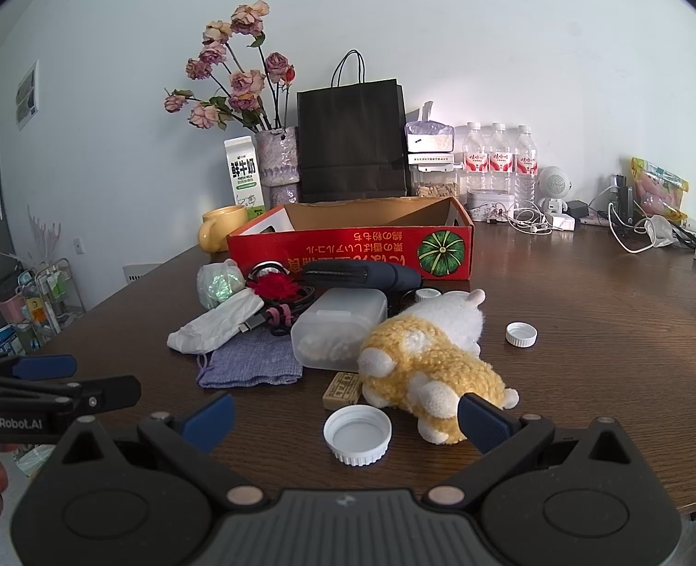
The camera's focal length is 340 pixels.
> Let me know whether pixel (x=174, y=215) is farther from the camera than 200 cm.
No
> Give the range difference of pixel (x=259, y=59) relative to pixel (x=464, y=30). Use a full sentence.
The depth of pixel (x=259, y=59) minus the depth of pixel (x=464, y=30) comes out to 16.0 cm.
> What's the 3D distance pixel (x=441, y=397) to pixel (x=596, y=138)? Use a full sentence.
Pixel (x=441, y=397) and pixel (x=596, y=138) sit about 87.9 cm from each other.
> Depth reading at pixel (x=449, y=462)? Use a full sentence.
Pixel (x=449, y=462) has a depth from the camera of 18.1 cm.
> What depth does the camera see pixel (x=332, y=285) at? Use a full sentence.
Looking through the camera, pixel (x=332, y=285) is about 30.9 cm away.
